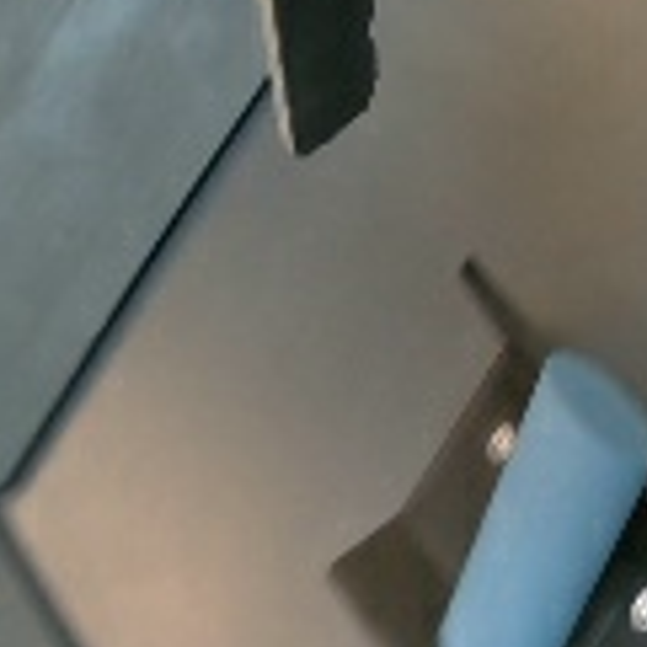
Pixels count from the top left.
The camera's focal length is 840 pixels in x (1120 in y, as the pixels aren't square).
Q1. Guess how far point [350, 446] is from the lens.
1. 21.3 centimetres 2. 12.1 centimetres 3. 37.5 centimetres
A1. 3. 37.5 centimetres

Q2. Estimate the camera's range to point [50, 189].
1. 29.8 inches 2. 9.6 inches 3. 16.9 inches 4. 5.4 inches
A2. 3. 16.9 inches

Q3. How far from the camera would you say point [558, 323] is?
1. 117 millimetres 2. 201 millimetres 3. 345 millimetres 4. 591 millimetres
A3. 3. 345 millimetres

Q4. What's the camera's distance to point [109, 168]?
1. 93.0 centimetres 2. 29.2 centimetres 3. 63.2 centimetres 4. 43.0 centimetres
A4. 4. 43.0 centimetres

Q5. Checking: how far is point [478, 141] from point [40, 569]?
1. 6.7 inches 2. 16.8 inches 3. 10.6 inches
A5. 3. 10.6 inches

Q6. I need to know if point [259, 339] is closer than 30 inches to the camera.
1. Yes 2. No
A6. 1. Yes

